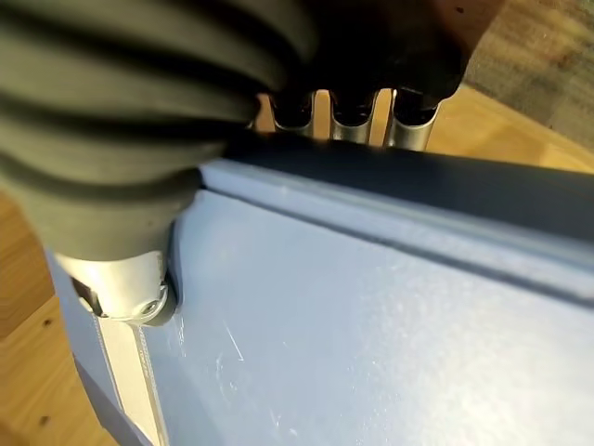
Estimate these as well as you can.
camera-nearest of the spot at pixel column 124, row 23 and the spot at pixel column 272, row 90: the spot at pixel column 124, row 23
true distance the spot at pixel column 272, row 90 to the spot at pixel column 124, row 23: 3 cm
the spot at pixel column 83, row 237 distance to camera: 6 cm
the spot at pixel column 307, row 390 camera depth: 7 cm
